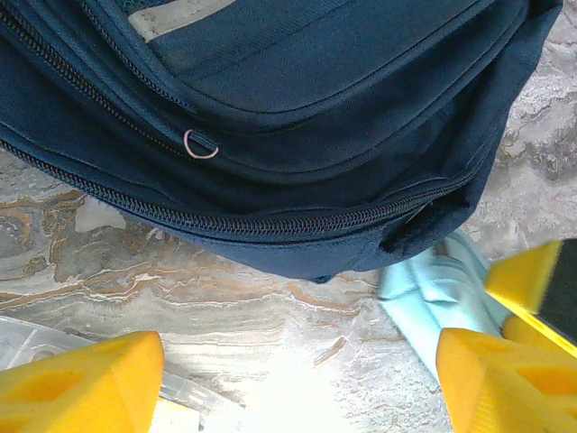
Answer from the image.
1. Next, the distance between pixel [261, 297] and pixel [214, 391].
A) 5 cm
B) 3 cm
C) 2 cm
A) 5 cm
2. Nearer to camera: pixel [311, 61], or pixel [261, 297]?
A) pixel [261, 297]
B) pixel [311, 61]
B) pixel [311, 61]
3. which one closer to camera, pixel [214, 391] or pixel [46, 337]?
A) pixel [46, 337]
B) pixel [214, 391]
A) pixel [46, 337]
4. Please identify which of pixel [487, 70] and pixel [277, 14] is nearest the camera.
A) pixel [277, 14]
B) pixel [487, 70]
A) pixel [277, 14]
5. Say the depth of pixel [337, 333].
A) 22 cm
B) 7 cm
C) 13 cm
D) 36 cm
A) 22 cm
